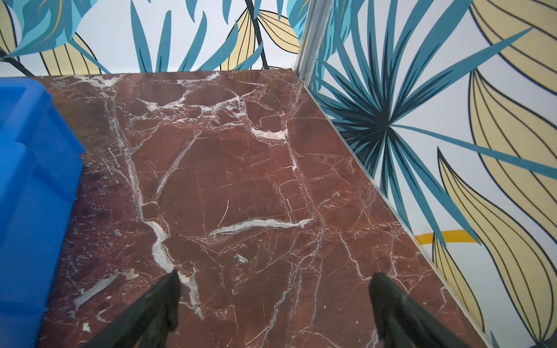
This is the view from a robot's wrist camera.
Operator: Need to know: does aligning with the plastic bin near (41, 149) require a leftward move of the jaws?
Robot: yes
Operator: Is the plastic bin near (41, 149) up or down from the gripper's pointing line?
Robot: up
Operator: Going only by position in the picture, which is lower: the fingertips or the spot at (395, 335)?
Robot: the spot at (395, 335)
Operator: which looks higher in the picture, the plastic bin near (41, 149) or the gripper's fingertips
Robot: the plastic bin near (41, 149)
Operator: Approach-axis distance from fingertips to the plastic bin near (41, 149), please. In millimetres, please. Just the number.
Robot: 101
